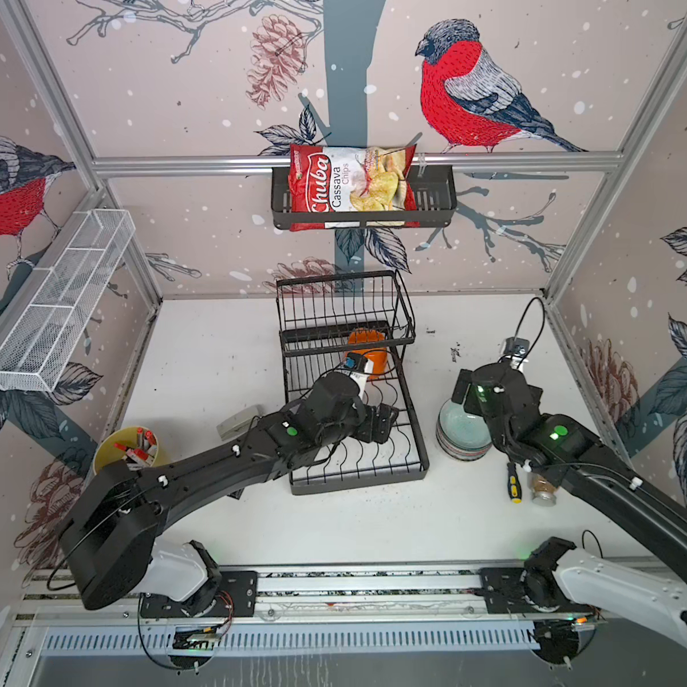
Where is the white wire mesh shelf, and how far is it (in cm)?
(91, 243), 91.0 cm
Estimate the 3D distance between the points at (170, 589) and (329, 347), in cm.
45.2
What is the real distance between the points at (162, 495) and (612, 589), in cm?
58.8
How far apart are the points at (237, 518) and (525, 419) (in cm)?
60.5
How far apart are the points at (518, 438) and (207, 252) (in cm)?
92.1
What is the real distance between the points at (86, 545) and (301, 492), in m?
0.468
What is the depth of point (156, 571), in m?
0.524
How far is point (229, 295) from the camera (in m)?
1.266
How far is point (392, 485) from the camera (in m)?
0.868
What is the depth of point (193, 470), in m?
0.487
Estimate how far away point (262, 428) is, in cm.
58.4
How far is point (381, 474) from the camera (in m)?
0.890
